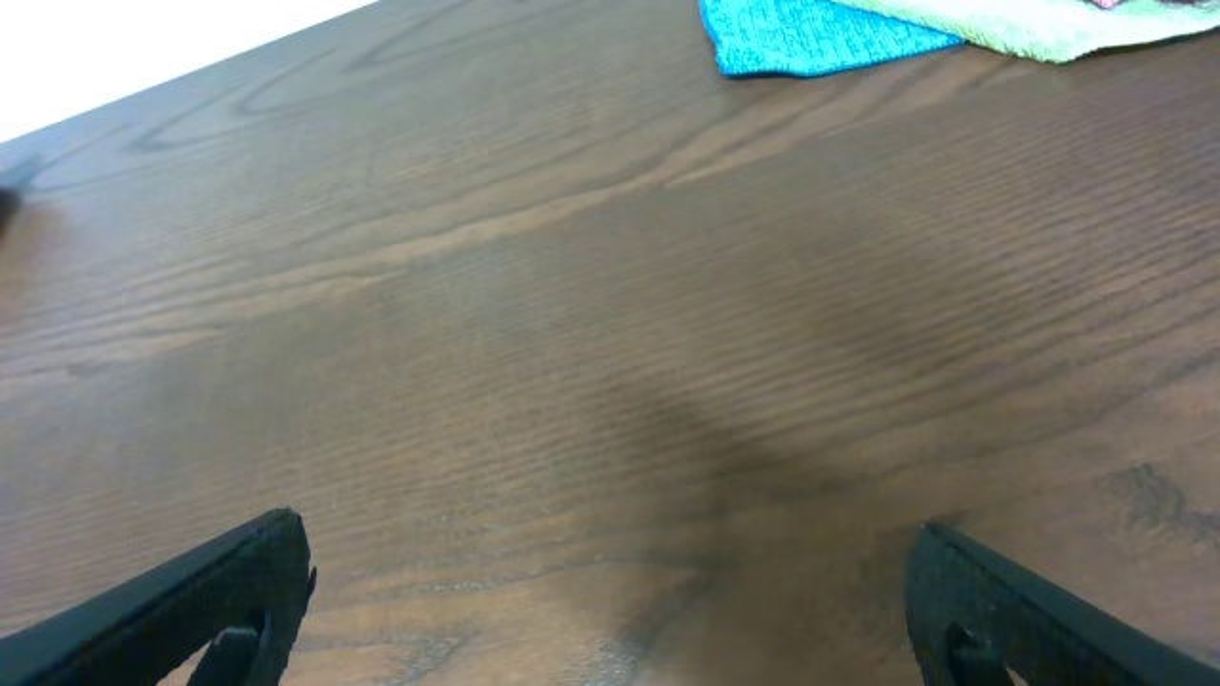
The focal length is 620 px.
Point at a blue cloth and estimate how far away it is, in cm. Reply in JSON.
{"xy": [776, 37], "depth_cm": 33.5}
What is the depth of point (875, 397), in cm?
21.2
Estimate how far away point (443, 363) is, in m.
0.273
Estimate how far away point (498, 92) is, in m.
0.391
